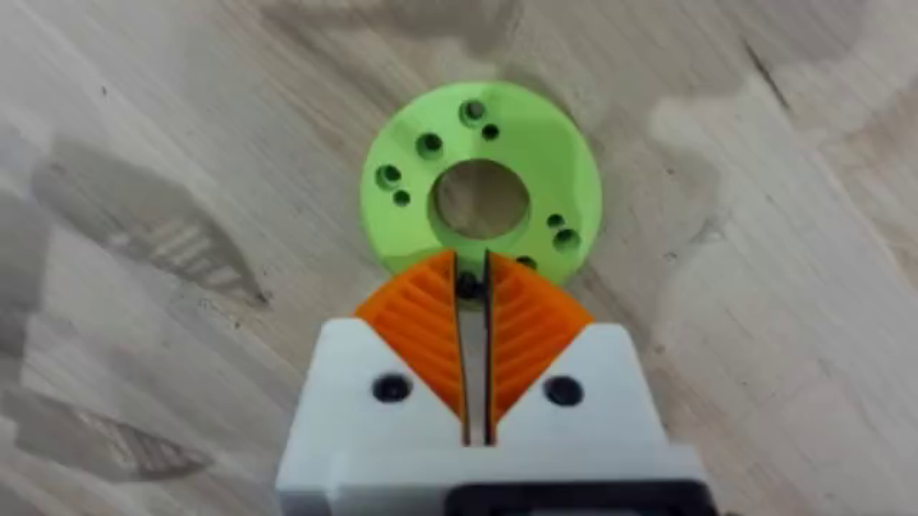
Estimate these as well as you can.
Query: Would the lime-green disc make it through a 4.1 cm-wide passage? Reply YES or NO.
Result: NO.
